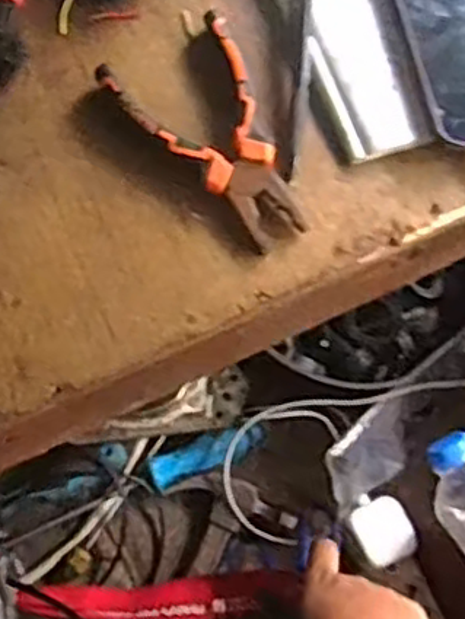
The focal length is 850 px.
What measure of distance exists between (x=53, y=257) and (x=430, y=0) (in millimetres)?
281

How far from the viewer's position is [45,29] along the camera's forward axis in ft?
1.683

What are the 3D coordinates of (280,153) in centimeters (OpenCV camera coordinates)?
(2.8, -9.1, 49.8)

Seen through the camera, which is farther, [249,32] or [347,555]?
[347,555]

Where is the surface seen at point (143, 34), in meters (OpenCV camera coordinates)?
(-0.056, -0.174, 0.521)

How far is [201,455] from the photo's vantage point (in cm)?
73.6

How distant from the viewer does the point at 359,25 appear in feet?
1.711

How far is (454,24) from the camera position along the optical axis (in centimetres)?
51.9

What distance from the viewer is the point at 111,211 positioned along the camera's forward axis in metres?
0.484

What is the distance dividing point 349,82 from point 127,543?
0.431 m

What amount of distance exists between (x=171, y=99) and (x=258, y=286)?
0.129 m

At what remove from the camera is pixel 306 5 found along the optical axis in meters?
0.515

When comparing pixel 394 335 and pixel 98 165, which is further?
pixel 394 335

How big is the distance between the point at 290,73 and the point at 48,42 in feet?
0.499

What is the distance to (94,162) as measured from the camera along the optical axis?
1.612 ft

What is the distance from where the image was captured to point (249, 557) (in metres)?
0.742

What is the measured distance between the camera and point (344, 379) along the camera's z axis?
72.3 cm

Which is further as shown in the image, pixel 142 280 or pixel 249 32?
pixel 249 32

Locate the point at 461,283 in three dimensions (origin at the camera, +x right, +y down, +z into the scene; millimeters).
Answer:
(194, -24, 754)

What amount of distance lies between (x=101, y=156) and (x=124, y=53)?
0.245ft

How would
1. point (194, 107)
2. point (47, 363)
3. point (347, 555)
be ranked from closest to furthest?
point (47, 363) < point (194, 107) < point (347, 555)

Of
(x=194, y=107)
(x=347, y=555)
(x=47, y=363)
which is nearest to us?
(x=47, y=363)

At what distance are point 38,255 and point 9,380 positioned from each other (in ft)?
0.235
